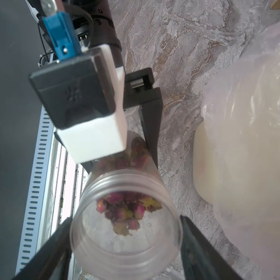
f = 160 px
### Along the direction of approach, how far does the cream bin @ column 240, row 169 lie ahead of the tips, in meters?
0.067 m

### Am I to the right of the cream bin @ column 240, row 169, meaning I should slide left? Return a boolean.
False

